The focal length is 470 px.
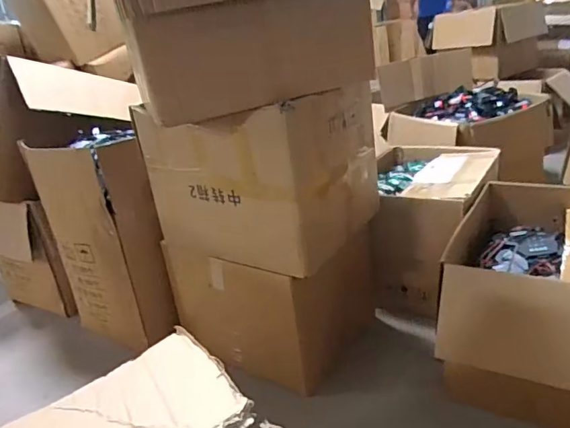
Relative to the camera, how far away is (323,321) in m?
1.320

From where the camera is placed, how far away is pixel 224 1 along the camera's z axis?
3.107 feet

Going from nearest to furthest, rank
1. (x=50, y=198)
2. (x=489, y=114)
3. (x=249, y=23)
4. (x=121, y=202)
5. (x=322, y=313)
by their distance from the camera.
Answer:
(x=249, y=23)
(x=322, y=313)
(x=121, y=202)
(x=50, y=198)
(x=489, y=114)

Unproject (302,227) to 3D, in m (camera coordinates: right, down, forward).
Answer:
(0.043, 0.032, 1.145)

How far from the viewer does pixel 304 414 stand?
1.304m

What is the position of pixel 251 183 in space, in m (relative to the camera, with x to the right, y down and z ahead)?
(-0.084, -0.075, 1.165)

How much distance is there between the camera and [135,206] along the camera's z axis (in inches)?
58.18

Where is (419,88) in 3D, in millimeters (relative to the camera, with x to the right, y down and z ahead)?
(757, -705, 2656)

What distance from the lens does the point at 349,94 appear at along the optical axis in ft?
3.934

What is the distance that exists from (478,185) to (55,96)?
145.1cm

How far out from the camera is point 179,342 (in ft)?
1.754

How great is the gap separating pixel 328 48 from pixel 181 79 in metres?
0.360

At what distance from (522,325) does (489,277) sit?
12.4cm

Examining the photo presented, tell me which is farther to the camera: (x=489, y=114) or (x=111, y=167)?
(x=489, y=114)

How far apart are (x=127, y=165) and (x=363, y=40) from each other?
2.516 feet

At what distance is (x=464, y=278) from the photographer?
3.659ft

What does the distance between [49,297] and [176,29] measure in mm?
1414

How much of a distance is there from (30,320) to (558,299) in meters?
1.883

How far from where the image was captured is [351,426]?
1254 millimetres

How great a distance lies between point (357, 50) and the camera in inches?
45.28

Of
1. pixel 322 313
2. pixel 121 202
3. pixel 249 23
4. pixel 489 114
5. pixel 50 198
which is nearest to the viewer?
pixel 249 23

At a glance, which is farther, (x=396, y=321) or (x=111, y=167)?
(x=396, y=321)

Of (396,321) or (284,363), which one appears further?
(396,321)
